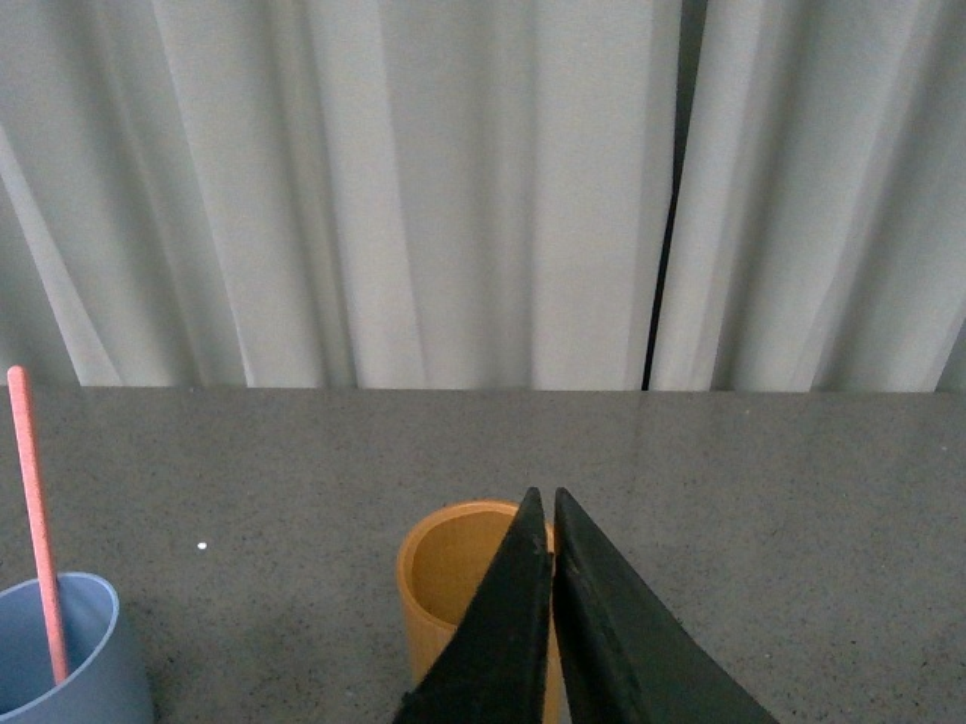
Along the viewing direction, how far away is the blue cup located at (106, 687)? Answer: That's 273 millimeters.
Before grasping the blue cup located at (106, 687), does the gripper need to go left? Answer: yes
